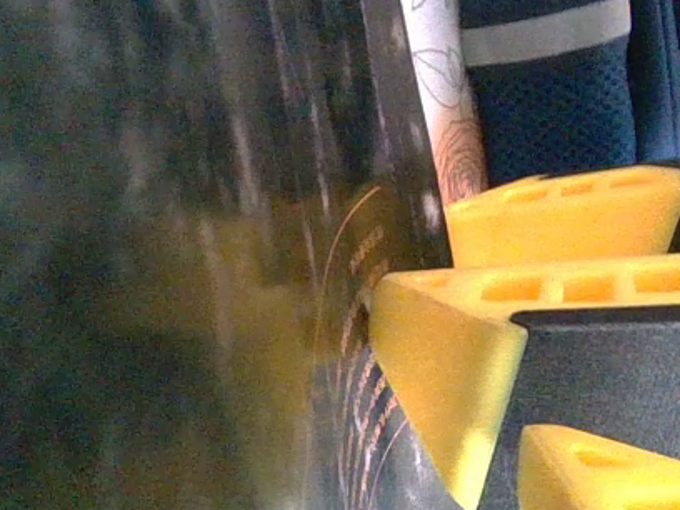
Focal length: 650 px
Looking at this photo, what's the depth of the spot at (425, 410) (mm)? It's roughly 108 mm from the lens.
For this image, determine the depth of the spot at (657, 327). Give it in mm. 85 mm from the camera.
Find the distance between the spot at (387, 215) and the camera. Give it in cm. It's about 13.0 cm away.
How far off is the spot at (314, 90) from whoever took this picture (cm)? 11.1 cm or so.
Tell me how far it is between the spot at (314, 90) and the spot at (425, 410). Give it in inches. The distance is about 2.3 in.
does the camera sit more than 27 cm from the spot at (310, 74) nope
